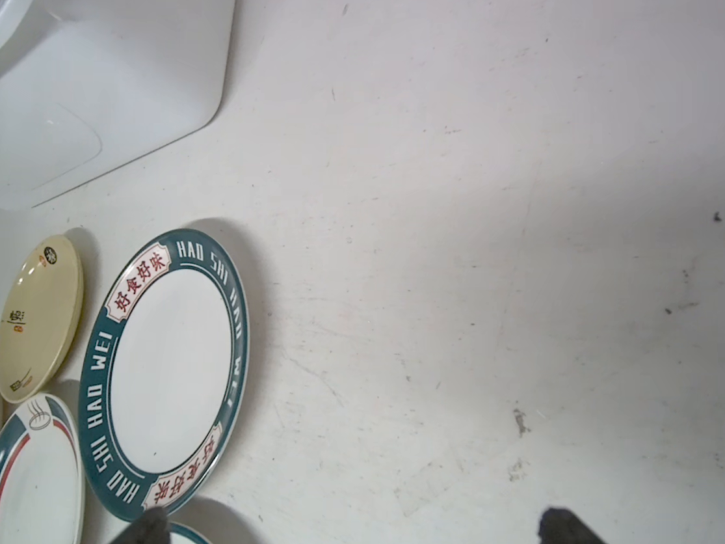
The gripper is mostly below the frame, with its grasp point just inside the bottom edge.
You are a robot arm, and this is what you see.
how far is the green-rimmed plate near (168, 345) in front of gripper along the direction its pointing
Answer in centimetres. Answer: roughly 20.0 centimetres
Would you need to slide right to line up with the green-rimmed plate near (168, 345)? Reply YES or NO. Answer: NO
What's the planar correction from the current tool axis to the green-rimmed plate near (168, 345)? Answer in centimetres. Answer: 13.1 centimetres to the left / 9.1 centimetres down
